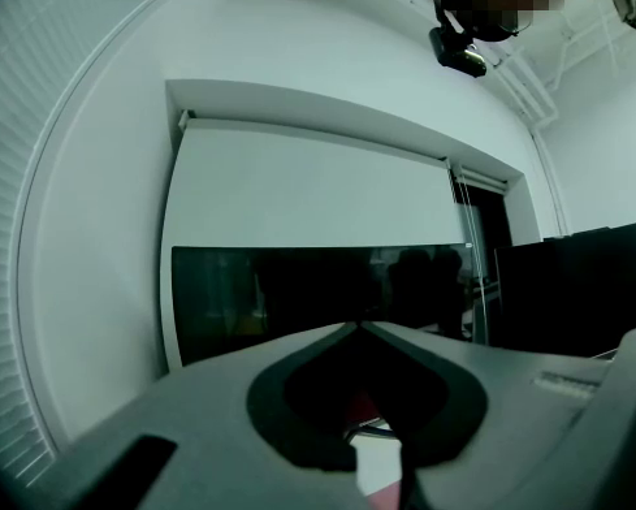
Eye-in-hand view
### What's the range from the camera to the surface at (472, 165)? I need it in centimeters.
Roughly 91.2 cm.

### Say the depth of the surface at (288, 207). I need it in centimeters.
Roughly 64.1 cm.

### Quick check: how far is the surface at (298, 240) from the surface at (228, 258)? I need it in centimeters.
Roughly 36.8 cm.

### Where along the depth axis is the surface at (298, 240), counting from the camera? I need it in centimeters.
Roughly 64.0 cm.

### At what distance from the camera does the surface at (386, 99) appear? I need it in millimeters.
Roughly 626 mm.

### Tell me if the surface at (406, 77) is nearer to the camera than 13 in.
No.

